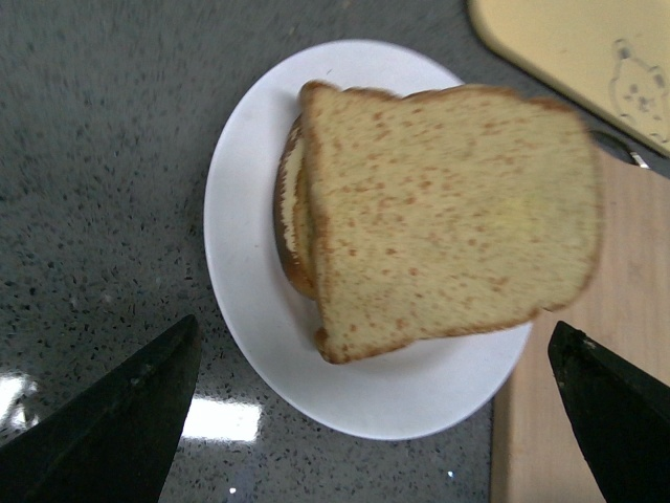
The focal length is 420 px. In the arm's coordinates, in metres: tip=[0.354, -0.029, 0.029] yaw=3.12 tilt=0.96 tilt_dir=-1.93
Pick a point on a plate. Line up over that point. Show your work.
Plate: pixel (412, 392)
Where the gripper would land: (270, 364)
Error right in the picture ~ 0.078 m
Error up in the picture ~ -0.007 m
Picture right, in the arm's axes = (cos(yaw), sin(yaw)) = (cos(3.12), sin(3.12)) = (-1.000, 0.022)
Picture up, in the arm's axes = (-sin(yaw), cos(yaw)) = (-0.022, -1.000)
Move = error right * picture right + error up * picture up = 0.078 * (-1.000, 0.022) + (-0.007) * (-0.022, -1.000) = (-0.078, 0.009) m
New position = tip + move = (0.354, -0.029) + (-0.078, 0.009) = (0.276, -0.020) m
Length of the move = sqrt((-0.078)**2 + 0.009**2) = 0.079 m
Lined up before moving (within 0.02 m)? 0.079 >= 0.02, so no
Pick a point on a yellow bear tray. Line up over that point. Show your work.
Yellow bear tray: pixel (601, 51)
Where the gripper would land: (270, 364)
Error right in the picture ~ 0.298 m
Error up in the picture ~ 0.302 m
Picture right, in the arm's axes = (cos(yaw), sin(yaw)) = (cos(3.12), sin(3.12)) = (-1.000, 0.022)
Picture up, in the arm's axes = (-sin(yaw), cos(yaw)) = (-0.022, -1.000)
Move = error right * picture right + error up * picture up = 0.298 * (-1.000, 0.022) + 0.302 * (-0.022, -1.000) = (-0.305, -0.295) m
New position = tip + move = (0.354, -0.029) + (-0.305, -0.295) = (0.049, -0.324) m
Length of the move = sqrt((-0.305)**2 + (-0.295)**2) = 0.424 m
Lined up before moving (within 0.02 m)? 0.424 >= 0.02, so no
